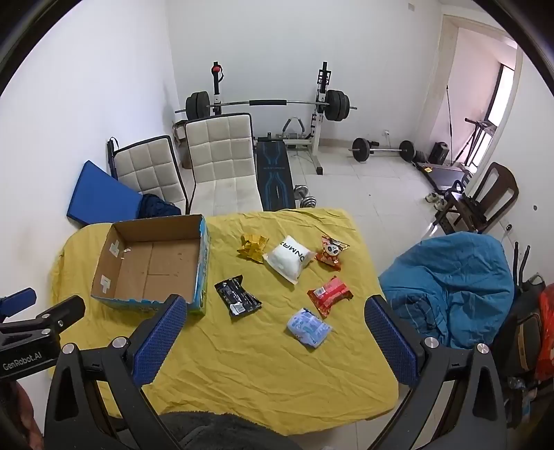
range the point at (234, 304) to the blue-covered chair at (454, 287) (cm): 95.0
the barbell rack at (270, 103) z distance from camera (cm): 164.3
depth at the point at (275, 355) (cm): 49.8
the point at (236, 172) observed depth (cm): 131.0
